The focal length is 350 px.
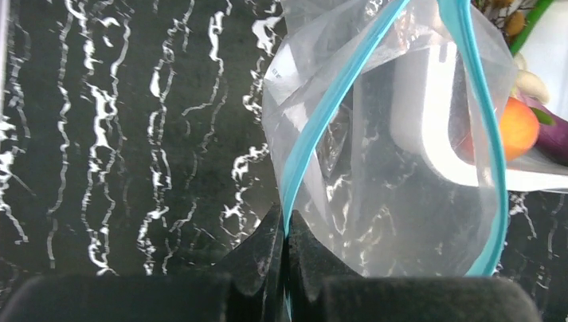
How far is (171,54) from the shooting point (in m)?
0.372

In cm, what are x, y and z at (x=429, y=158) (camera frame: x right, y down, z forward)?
(11.1, -0.2, 25.9)

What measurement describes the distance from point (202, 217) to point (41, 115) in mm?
196

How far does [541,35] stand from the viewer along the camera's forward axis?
415 millimetres

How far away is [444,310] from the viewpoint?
0.031 meters

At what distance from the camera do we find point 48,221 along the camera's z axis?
1.203 feet

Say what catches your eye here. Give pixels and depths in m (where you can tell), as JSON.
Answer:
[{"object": "purple eggplant", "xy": [565, 140], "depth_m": 0.381}, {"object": "teal zipper strip", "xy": [334, 104]}]

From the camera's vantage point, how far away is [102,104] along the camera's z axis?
1.201 ft

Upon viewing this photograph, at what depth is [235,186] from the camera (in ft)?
1.272

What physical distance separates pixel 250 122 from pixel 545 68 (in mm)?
371

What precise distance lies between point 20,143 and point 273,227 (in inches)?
14.42

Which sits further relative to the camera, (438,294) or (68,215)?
(68,215)

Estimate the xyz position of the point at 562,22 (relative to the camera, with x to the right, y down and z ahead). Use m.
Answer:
(0.344, -0.171, 0.419)

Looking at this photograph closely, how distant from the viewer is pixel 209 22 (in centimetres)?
37.4

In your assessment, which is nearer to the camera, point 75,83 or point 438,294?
point 438,294

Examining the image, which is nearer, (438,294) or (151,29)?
(438,294)

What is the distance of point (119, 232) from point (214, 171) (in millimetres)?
123

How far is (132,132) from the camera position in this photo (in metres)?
0.371
